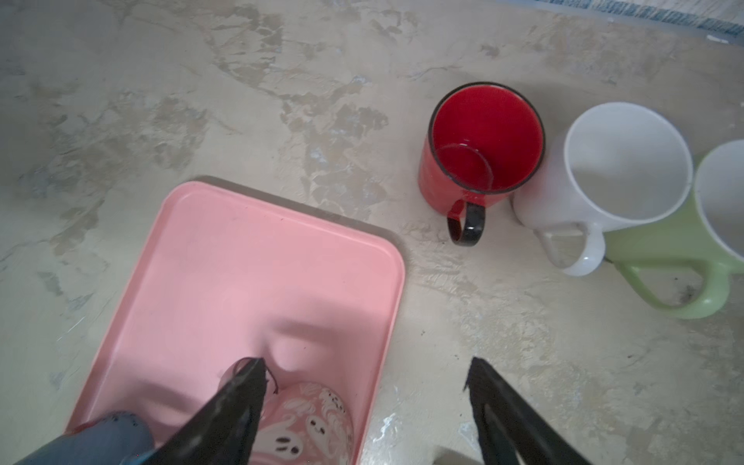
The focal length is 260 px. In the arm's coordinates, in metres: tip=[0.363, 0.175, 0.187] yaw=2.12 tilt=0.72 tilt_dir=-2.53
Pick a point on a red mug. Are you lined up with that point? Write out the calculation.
Red mug: at (481, 148)
Spot straight below the gripper: (374, 329)
Offset right in the image ≈ 0.115 m
Offset up in the image ≈ 0.169 m
Image right, in the arm's axes = (cos(yaw), sin(yaw)) = (cos(2.12), sin(2.12)) = (-0.522, 0.853)
Image up, in the arm's axes = (-sin(yaw), cos(yaw)) = (-0.853, -0.522)
Move = offset right * image right + offset up * image up = 0.115 * (-0.522, 0.853) + 0.169 * (-0.853, -0.522) = (-0.204, 0.010) m
Goal = tip + move = (0.363, 0.175) + (-0.204, 0.010) = (0.159, 0.185) m
Length of the move = sqrt((-0.204)^2 + 0.010^2) = 0.204 m
Lined up (within 0.02 m)? 0.204 >= 0.02, so no
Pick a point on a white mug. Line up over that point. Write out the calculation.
White mug: at (620, 169)
Spot straight below the gripper: (374, 329)
Offset right in the image ≈ 0.206 m
Offset up in the image ≈ 0.122 m
Image right, in the arm's axes = (cos(yaw), sin(yaw)) = (cos(2.12), sin(2.12)) = (-0.522, 0.853)
Image up, in the arm's axes = (-sin(yaw), cos(yaw)) = (-0.853, -0.522)
Move = offset right * image right + offset up * image up = 0.206 * (-0.522, 0.853) + 0.122 * (-0.853, -0.522) = (-0.212, 0.112) m
Goal = tip + move = (0.363, 0.175) + (-0.212, 0.112) = (0.151, 0.287) m
Length of the move = sqrt((-0.212)^2 + 0.112^2) = 0.240 m
Already lined up (within 0.02 m)? 0.240 >= 0.02, so no
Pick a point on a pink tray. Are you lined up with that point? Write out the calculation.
Pink tray: at (241, 262)
Spot straight below the gripper: (374, 329)
Offset right in the image ≈ -0.139 m
Offset up in the image ≈ 0.063 m
Image right, in the arm's axes = (cos(yaw), sin(yaw)) = (cos(2.12), sin(2.12)) = (-0.522, 0.853)
Image up, in the arm's axes = (-sin(yaw), cos(yaw)) = (-0.853, -0.522)
Move = offset right * image right + offset up * image up = -0.139 * (-0.522, 0.853) + 0.063 * (-0.853, -0.522) = (0.019, -0.151) m
Goal = tip + move = (0.363, 0.175) + (0.019, -0.151) = (0.382, 0.024) m
Length of the move = sqrt(0.019^2 + (-0.151)^2) = 0.152 m
Lined up (within 0.02 m)? 0.152 >= 0.02, so no
